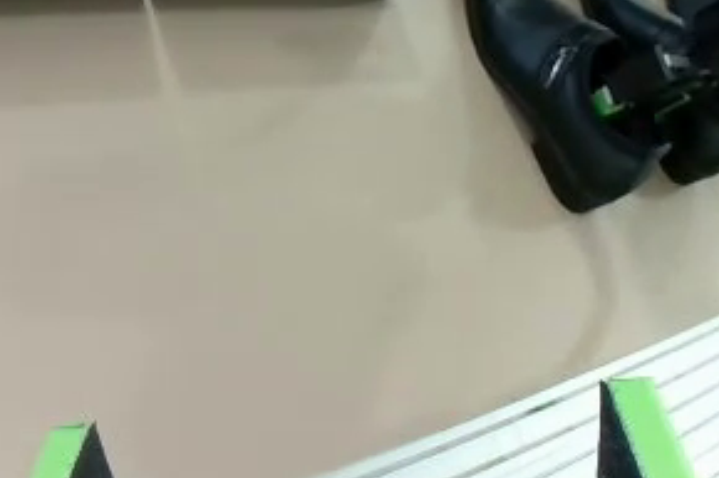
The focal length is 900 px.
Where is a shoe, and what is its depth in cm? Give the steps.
Pixel: (539, 48)
Endpoints: (507, 94), (614, 35)
Span in pixels = sqrt((614 - 507)**2 + (94 - 35)**2) = 122 px
Real span ~ 10.4 cm
Distance from the camera = focal length * real span / span in pixels = 900 * 10.4 / 122 = 76.7 cm
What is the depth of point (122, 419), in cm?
50.4
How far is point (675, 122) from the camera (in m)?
0.816
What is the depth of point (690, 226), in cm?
83.6
